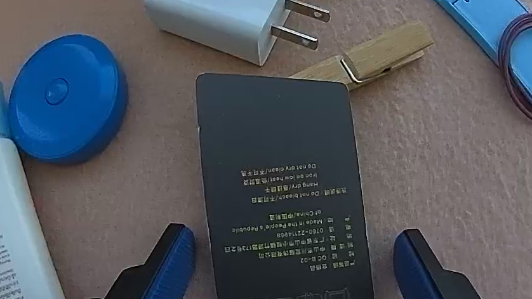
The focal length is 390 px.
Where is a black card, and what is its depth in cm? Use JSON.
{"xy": [285, 222], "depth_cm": 11.7}
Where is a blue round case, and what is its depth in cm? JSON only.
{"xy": [66, 99], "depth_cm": 12.1}
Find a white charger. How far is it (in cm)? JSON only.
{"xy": [223, 1], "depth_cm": 12.4}
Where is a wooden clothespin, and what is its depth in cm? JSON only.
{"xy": [374, 61], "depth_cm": 13.0}
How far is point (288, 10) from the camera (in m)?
0.140
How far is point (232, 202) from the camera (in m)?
0.117
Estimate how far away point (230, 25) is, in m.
0.123
